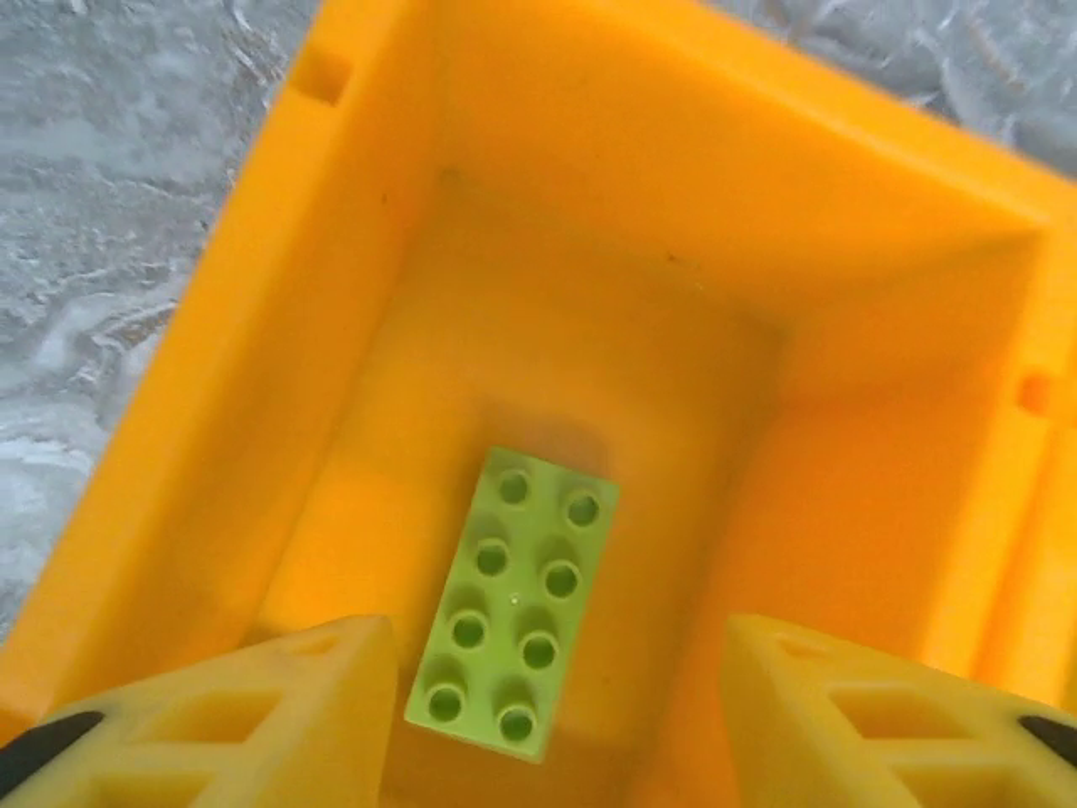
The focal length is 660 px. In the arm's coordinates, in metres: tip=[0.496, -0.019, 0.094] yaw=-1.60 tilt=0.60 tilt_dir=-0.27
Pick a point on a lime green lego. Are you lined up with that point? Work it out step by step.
Lime green lego: at (495, 660)
Spot straight below the gripper: (515, 594)
Gap right in the image ≈ -0.005 m
Gap up in the image ≈ -0.015 m
Image right, in the arm's axes = (cos(yaw), sin(yaw)) = (cos(-1.60), sin(-1.60)) = (-0.029, -1.000)
Image up, in the arm's axes = (-sin(yaw), cos(yaw)) = (1.000, -0.029)
Move = gap right × image right + gap up × image up = -0.005 × (-0.029, -1.000) + (-0.015) × (1.000, -0.029) = (-0.015, 0.005) m
Target = tip + move = (0.496, -0.019) + (-0.015, 0.005) = (0.481, -0.014) m
Distance to move = √((-0.015)² + 0.005²) = 0.016 m
Lined up (within 0.02 m)? 0.016 < 0.02, so yes
